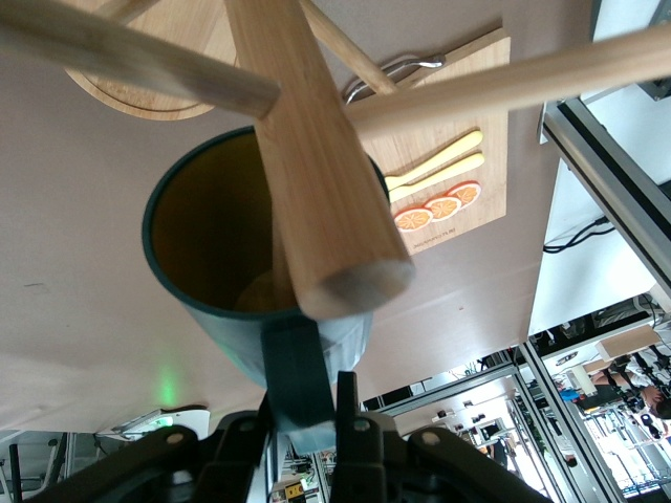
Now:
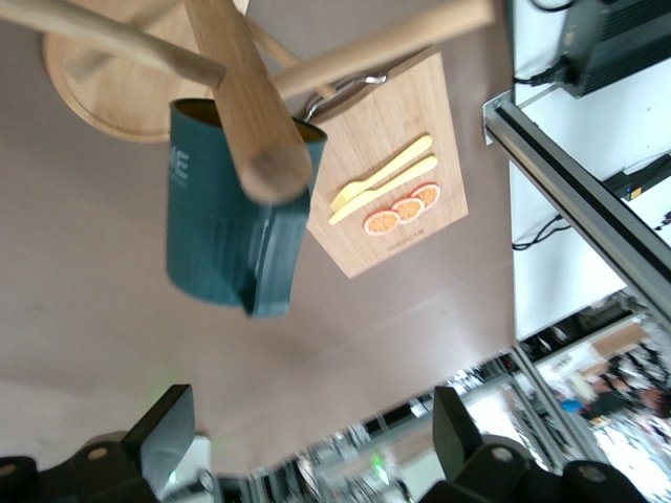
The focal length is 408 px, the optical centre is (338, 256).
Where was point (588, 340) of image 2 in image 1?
[598, 338]
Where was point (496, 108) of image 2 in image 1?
[559, 104]
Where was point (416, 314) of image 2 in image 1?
[432, 308]
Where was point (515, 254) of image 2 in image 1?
[544, 256]
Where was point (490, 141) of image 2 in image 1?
[544, 140]
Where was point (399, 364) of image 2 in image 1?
[407, 352]
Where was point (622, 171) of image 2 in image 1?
out of view
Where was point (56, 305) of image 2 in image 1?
[55, 285]
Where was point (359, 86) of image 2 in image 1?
[409, 69]
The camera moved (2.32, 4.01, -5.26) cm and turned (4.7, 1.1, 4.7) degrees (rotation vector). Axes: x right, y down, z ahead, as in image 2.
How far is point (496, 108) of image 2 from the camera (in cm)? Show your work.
Match in image 1: (559, 104)
Lens distortion: small
Without the rotation = (559, 104) rotated by (-4.7, -1.1, -4.7) degrees = (532, 126)
Disparity in x = 532 − 496 = 36 px
Pixels from centre = 532 − 338 = 194 px
Depth = (focal length × move right − pixels from centre × move ahead) / disparity = (408 × 2.32 − 194 × (-5.26)) / 36 = (946.56 − (-1020.44)) / 36 = 1967 / 36 = 54.6 cm
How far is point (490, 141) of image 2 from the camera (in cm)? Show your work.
Match in image 1: (544, 140)
Lens distortion: small
Without the rotation = (544, 140) rotated by (-4.7, -1.1, -4.7) degrees = (522, 161)
Disparity in x = 522 − 490 = 32 px
Pixels from centre = 522 − 338 = 184 px
Depth = (focal length × move right − pixels from centre × move ahead) / disparity = (408 × 2.32 − 184 × (-5.26)) / 32 = (946.56 − (-967.84)) / 32 = 1914.4 / 32 = 59.8 cm
